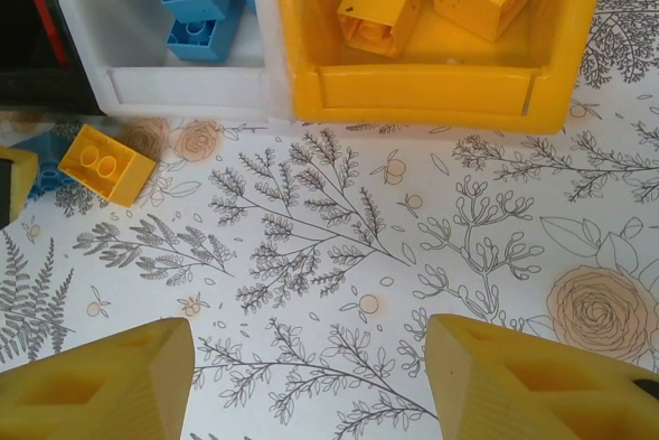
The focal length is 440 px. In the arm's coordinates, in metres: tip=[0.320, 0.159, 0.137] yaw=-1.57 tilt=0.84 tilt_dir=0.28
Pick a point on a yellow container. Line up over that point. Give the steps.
Yellow container: pixel (453, 76)
Going straight down, the gripper lands at: (384, 335)
Error right in the picture ≈ 0.043 m
Error up in the picture ≈ 0.102 m
Picture right, in the arm's axes = (cos(yaw), sin(yaw)) = (cos(-1.57), sin(-1.57)) = (0.001, -1.000)
Picture up, in the arm's axes = (-sin(yaw), cos(yaw)) = (1.000, 0.001)
Move = error right · picture right + error up · picture up = 0.043 · (0.001, -1.000) + 0.102 · (1.000, 0.001) = (0.102, -0.043) m
New position = tip + move = (0.320, 0.159) + (0.102, -0.043) = (0.422, 0.116) m
Distance to move = √(0.102² + (-0.043)²) = 0.111 m
Lined up before moving (within 0.02 m)? 0.111 ≥ 0.02, so no
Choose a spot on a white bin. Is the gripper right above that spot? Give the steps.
White bin: pixel (115, 15)
Going straight down, the gripper lands at: (384, 335)
Error right in the picture ≈ -0.129 m
Error up in the picture ≈ 0.171 m
Picture right, in the arm's axes = (cos(yaw), sin(yaw)) = (cos(-1.57), sin(-1.57)) = (0.001, -1.000)
Picture up, in the arm's axes = (-sin(yaw), cos(yaw)) = (1.000, 0.001)
Move = error right · picture right + error up · picture up = -0.129 · (0.001, -1.000) + 0.171 · (1.000, 0.001) = (0.171, 0.129) m
New position = tip + move = (0.320, 0.159) + (0.171, 0.129) = (0.491, 0.288) m
Distance to move = √(0.171² + 0.129²) = 0.214 m
Lined up (within 0.02 m)? 0.214 ≥ 0.02, so no
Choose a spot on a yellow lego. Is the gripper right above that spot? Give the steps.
Yellow lego: pixel (113, 170)
Going straight down, the gripper lands at: (384, 335)
Error right in the picture ≈ -0.144 m
Error up in the picture ≈ 0.091 m
Picture right, in the arm's axes = (cos(yaw), sin(yaw)) = (cos(-1.57), sin(-1.57)) = (0.001, -1.000)
Picture up, in the arm's axes = (-sin(yaw), cos(yaw)) = (1.000, 0.001)
Move = error right · picture right + error up · picture up = -0.144 · (0.001, -1.000) + 0.091 · (1.000, 0.001) = (0.091, 0.144) m
New position = tip + move = (0.320, 0.159) + (0.091, 0.144) = (0.411, 0.303) m
Distance to move = √(0.091² + 0.144²) = 0.170 m
Lined up (within 0.02 m)? 0.170 ≥ 0.02, so no
